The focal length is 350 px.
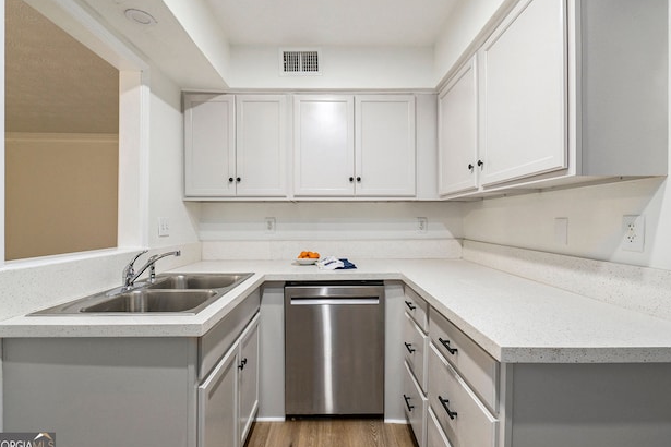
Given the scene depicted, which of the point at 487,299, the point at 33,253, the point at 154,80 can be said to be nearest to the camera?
the point at 487,299

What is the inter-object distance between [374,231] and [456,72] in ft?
4.11

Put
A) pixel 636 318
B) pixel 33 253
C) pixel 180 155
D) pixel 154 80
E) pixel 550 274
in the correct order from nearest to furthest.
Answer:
pixel 636 318 → pixel 550 274 → pixel 154 80 → pixel 180 155 → pixel 33 253

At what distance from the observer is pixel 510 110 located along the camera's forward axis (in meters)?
1.48

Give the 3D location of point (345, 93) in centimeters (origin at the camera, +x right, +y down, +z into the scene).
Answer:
(7, -93, 248)

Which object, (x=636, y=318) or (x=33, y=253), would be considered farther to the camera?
(x=33, y=253)

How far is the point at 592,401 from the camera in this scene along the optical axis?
2.97 ft

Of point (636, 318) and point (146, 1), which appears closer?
point (636, 318)

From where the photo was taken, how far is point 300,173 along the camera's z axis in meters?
2.48

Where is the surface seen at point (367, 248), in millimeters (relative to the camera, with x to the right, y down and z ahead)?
(247, 192, 2749)

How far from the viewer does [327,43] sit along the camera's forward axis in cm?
242

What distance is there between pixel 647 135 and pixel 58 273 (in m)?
2.08

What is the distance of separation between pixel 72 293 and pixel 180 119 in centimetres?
147

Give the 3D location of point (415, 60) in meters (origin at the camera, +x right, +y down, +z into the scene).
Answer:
(0.56, -1.16, 2.49)

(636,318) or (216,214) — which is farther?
(216,214)

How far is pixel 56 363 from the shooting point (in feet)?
3.60

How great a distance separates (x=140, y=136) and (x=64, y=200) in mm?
4100

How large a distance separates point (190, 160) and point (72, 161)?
3604mm

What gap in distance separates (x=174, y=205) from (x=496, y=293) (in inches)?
77.9

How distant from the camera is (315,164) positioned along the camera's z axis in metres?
2.49

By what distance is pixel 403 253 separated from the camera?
2.75m

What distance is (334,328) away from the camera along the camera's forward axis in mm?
2042

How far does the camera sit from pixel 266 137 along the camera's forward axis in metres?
2.48
